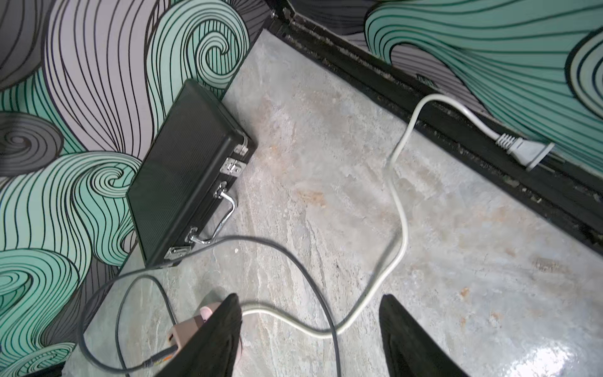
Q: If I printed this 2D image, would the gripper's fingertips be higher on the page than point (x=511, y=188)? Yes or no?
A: no
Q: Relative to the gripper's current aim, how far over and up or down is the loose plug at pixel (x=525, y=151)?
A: right 22.4 cm; up 2.0 cm
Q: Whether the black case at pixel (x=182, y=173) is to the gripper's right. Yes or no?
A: no
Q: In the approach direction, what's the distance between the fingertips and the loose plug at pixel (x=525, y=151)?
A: 15.0 cm
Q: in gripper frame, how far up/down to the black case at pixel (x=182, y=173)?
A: down 6.4 cm
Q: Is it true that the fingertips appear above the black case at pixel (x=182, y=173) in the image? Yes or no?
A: no
